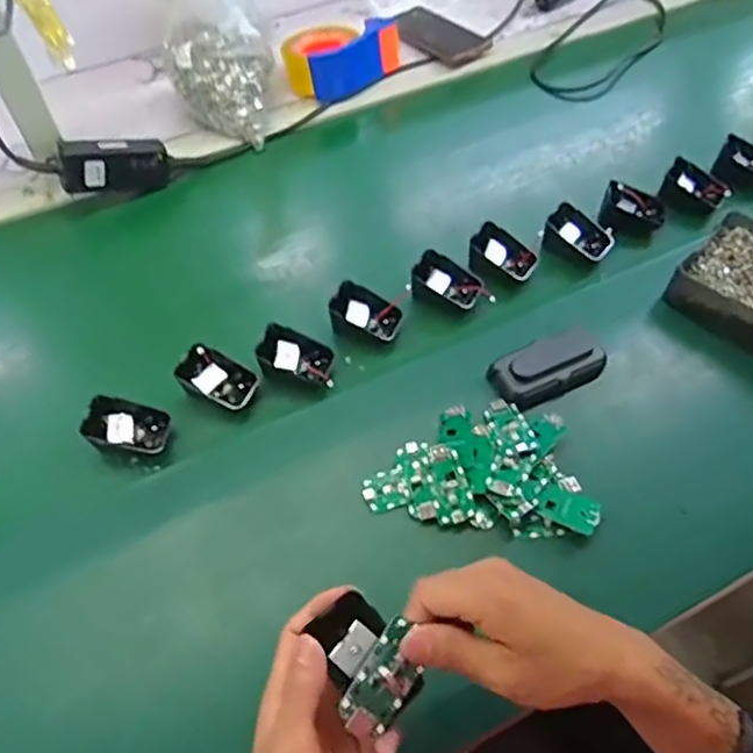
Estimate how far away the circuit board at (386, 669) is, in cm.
36.9
